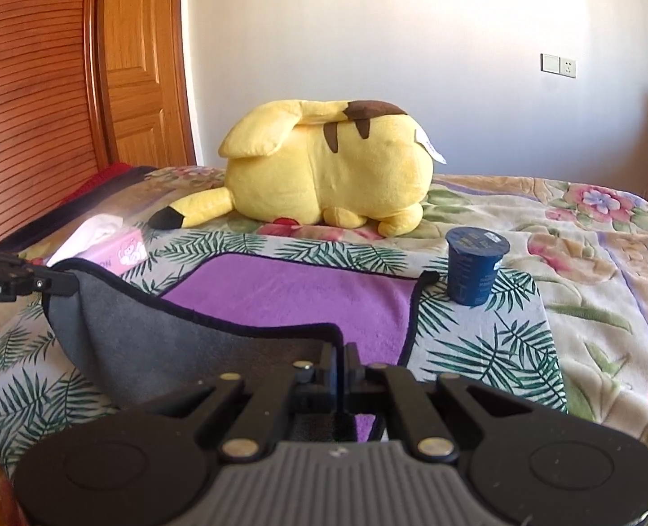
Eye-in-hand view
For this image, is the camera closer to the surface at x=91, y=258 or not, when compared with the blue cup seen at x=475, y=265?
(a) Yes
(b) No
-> b
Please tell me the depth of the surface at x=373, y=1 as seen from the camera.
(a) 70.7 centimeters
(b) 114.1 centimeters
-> b
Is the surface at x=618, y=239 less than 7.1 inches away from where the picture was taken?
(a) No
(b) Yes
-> a
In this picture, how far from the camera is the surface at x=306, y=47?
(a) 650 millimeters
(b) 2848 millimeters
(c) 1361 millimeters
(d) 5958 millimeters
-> c
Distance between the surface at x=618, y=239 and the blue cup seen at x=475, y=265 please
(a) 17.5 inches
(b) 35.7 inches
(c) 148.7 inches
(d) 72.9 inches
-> a
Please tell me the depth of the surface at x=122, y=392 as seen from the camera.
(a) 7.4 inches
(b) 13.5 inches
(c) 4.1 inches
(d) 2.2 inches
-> a
